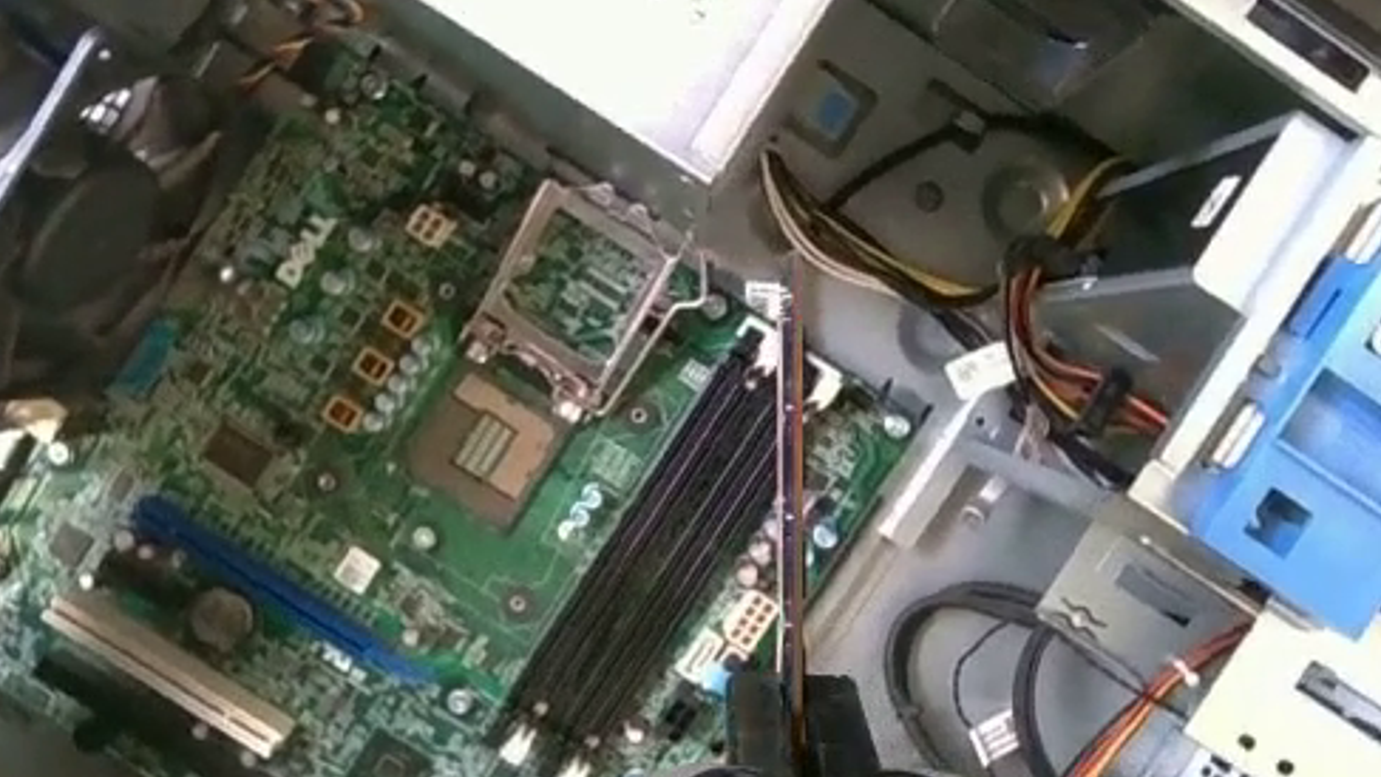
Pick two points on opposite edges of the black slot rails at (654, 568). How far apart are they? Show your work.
Physical size ≈ 3.5 cm
Endpoints: (610, 539), (700, 598)
Size in pixels = √((700 - 610)² + (598 - 539)²) = 108 px
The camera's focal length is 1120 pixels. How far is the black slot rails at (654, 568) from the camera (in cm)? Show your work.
Distance from the camera = focal length × physical size / size in pixels = 1120 × 3.5 / 108 = 36.3 cm
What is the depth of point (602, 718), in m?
0.37
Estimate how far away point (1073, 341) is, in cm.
35.3
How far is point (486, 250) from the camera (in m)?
0.36
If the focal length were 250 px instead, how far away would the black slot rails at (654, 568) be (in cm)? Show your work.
Distance from the camera = focal length × physical size / size in pixels = 250 × 3.5 / 108 = 8.1 cm
